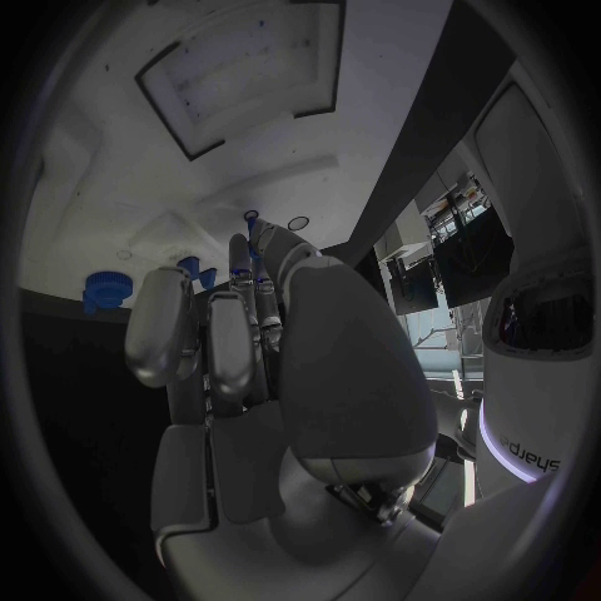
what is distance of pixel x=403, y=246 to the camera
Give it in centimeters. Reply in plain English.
Pixel x=403, y=246 lies at roughly 124.8 centimeters from the camera.
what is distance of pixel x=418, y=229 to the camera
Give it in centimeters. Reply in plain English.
Pixel x=418, y=229 lies at roughly 129.2 centimeters from the camera.
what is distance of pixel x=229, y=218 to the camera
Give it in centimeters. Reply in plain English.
Pixel x=229, y=218 lies at roughly 12.5 centimeters from the camera.
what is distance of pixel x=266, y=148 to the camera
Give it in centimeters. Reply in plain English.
Pixel x=266, y=148 lies at roughly 8.4 centimeters from the camera.
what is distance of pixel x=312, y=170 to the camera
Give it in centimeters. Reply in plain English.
Pixel x=312, y=170 lies at roughly 10.5 centimeters from the camera.
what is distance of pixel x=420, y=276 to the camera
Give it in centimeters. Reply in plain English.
Pixel x=420, y=276 lies at roughly 133.1 centimeters from the camera.
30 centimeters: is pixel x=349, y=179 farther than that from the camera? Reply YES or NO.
NO
